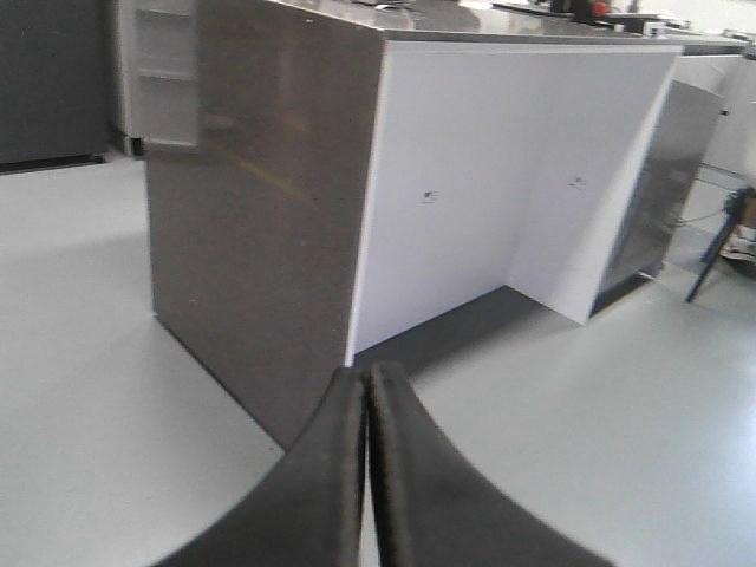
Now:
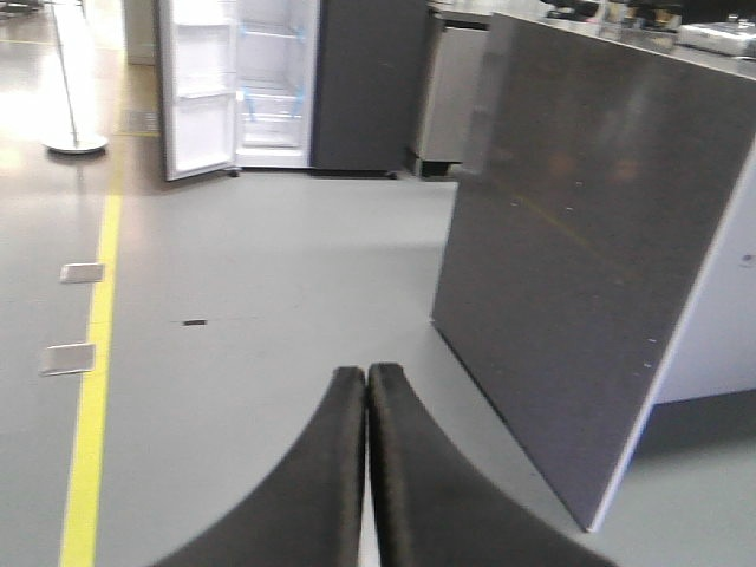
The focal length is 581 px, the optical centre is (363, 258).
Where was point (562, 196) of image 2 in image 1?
[240, 163]
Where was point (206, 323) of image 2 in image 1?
out of view
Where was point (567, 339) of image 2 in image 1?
[275, 308]
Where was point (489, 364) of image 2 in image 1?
[216, 348]
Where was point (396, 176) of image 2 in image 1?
[103, 159]
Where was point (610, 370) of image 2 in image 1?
[314, 330]
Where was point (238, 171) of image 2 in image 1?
out of view
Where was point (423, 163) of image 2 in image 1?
[132, 141]
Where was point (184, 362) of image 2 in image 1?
out of view
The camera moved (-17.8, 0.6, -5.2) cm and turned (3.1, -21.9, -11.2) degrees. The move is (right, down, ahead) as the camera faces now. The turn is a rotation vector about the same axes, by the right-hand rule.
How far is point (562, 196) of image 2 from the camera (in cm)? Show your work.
In image 1: (240, 163)
Lens distortion: small
Without the rotation = (240, 163) rotated by (-3.1, 21.9, 11.2) degrees = (481, 195)
Disparity in x = 481 − 562 = -81 px
Pixels from centre = 481 − 363 = 118 px
Depth = (focal length × move right − pixels from centre × move ahead) / disparity = (581 × (-17.8) − 118 × (-5.2)) / (-81) = (-10341.8 − (-613.6)) / (-81) = -9728.2 / (-81) = 120.1 cm
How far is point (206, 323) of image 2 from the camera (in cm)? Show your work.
In image 1: out of view, so can't triangulate
Estimated depth ≈ 167.2 cm
